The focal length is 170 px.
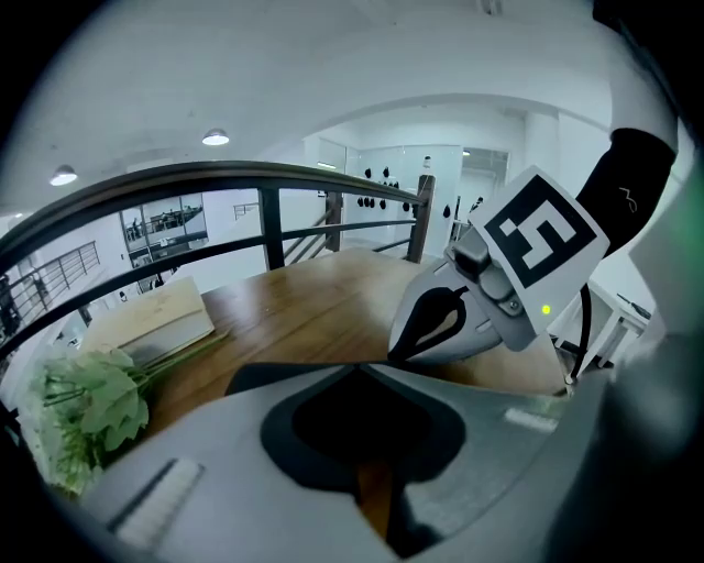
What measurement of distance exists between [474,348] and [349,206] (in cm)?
464.1

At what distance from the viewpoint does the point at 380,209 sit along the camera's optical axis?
3.824 m

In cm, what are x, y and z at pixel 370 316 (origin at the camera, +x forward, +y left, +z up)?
(25.4, -2.3, -5.1)

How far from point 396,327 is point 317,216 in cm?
260.3

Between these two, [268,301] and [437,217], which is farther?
[437,217]

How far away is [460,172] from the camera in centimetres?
258.1

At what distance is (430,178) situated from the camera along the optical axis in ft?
4.775

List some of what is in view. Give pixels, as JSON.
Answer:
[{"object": "case", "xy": [259, 381]}]

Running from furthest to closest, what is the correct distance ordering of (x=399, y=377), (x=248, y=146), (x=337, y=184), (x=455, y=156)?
(x=248, y=146), (x=455, y=156), (x=337, y=184), (x=399, y=377)

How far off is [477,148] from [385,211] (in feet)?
7.881

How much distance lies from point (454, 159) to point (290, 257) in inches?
139.92

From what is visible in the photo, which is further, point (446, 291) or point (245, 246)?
point (245, 246)

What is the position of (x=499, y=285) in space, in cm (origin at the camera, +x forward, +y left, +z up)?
(9.4, -10.1, -0.1)

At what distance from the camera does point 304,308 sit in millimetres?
261

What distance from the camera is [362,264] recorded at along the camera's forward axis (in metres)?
0.457

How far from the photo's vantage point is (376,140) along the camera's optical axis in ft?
10.271

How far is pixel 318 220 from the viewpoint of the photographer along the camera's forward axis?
238.5cm

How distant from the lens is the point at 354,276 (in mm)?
383
